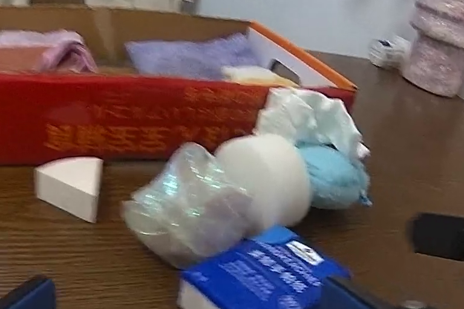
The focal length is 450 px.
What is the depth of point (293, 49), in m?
0.44
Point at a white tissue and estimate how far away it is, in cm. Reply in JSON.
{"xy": [300, 117], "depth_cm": 27.9}
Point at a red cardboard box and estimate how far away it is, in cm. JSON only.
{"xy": [119, 113], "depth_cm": 29.9}
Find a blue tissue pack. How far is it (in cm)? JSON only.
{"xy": [253, 296], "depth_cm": 19.6}
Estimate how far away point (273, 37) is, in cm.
47.5
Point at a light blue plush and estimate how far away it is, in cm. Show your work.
Position in the image: (341, 182)
Endpoints: (331, 146), (340, 209)
Span in pixels = sqrt((340 - 331)^2 + (209 - 146)^2) = 64 px
True span ≈ 4.1 cm
Depth = focal length * true span / span in pixels = 450 * 4.1 / 64 = 28.8 cm
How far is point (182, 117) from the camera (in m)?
0.31
